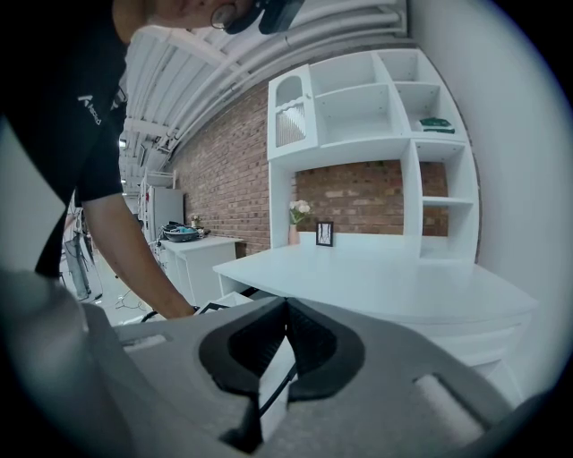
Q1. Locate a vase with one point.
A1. (294,236)

